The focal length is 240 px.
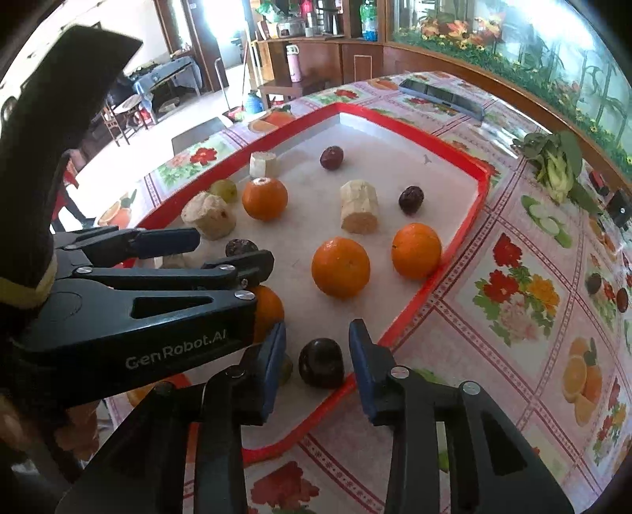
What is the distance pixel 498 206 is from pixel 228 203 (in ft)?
0.866

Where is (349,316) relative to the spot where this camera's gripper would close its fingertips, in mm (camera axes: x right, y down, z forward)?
(21, -3, 19)

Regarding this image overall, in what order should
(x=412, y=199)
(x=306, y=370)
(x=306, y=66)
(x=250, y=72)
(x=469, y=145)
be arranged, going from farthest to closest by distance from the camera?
1. (x=250, y=72)
2. (x=306, y=66)
3. (x=469, y=145)
4. (x=412, y=199)
5. (x=306, y=370)

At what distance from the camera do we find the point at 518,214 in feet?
0.596

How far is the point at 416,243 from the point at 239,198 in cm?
15.6

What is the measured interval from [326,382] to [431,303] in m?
0.088

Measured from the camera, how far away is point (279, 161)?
0.773 feet

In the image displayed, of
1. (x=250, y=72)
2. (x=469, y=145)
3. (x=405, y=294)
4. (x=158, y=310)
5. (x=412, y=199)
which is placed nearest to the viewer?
(x=158, y=310)

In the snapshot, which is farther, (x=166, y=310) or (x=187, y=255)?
(x=187, y=255)

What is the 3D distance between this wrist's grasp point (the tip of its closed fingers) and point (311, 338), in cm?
1.6

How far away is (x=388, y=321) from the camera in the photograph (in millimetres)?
144

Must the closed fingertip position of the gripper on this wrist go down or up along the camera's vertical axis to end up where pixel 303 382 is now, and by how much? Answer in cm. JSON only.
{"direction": "down", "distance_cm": 3.2}

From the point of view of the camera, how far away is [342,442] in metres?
0.111

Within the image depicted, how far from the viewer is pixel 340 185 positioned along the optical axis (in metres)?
0.209

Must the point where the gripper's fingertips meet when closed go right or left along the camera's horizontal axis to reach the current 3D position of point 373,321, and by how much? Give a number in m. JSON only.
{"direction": "right", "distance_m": 0.036}

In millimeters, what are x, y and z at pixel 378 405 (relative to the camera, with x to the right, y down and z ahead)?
(21, 45, 67)

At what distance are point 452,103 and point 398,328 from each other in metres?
0.410

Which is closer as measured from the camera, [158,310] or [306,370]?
[158,310]

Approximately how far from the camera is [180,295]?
7.1 centimetres

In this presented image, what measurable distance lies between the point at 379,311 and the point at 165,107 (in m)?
4.014

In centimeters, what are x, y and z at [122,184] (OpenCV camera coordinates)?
(-179.0, -74.3, 165.4)

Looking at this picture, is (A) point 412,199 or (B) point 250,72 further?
(B) point 250,72

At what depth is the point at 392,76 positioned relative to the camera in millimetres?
385

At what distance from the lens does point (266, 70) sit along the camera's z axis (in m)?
1.535

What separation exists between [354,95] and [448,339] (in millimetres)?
369

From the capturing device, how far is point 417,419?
5.4cm

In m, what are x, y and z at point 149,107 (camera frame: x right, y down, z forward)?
(-2.240, -2.113, 2.206)
